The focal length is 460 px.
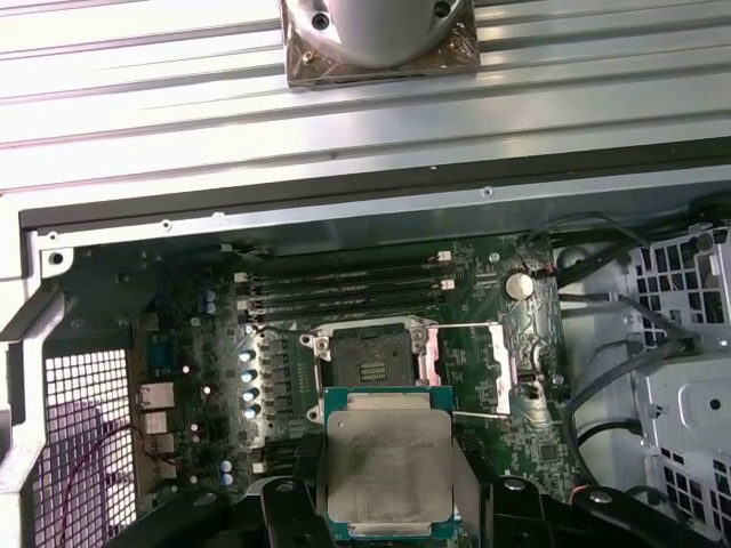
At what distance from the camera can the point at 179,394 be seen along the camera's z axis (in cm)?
32.0

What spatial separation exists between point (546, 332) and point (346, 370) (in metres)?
0.15

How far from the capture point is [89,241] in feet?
0.64

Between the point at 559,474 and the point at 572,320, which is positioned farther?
the point at 572,320

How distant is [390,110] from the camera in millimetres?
375

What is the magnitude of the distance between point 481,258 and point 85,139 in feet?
1.10

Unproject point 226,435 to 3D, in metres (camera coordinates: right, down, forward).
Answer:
(-0.100, 0.115, 0.332)

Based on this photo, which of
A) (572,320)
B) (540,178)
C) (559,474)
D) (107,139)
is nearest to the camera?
(540,178)

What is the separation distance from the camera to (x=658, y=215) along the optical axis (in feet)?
1.07

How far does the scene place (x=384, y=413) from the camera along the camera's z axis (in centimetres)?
16.0

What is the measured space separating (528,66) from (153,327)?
35.8cm

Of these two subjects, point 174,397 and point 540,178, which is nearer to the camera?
point 540,178

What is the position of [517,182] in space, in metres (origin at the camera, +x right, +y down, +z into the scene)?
(0.066, -0.041, 0.192)

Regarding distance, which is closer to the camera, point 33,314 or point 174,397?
point 33,314

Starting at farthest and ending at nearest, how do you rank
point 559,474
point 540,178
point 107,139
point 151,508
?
point 107,139, point 559,474, point 151,508, point 540,178

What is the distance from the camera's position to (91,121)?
1.219ft

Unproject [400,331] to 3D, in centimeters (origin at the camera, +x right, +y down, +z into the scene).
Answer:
(2.8, 3.8, 33.3)

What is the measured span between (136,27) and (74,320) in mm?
279

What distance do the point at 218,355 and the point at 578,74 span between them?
36.5cm

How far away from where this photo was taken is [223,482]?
12.68 inches

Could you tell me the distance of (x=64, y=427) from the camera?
236 millimetres

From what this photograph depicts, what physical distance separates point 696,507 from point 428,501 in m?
0.26

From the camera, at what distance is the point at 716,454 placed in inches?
10.85
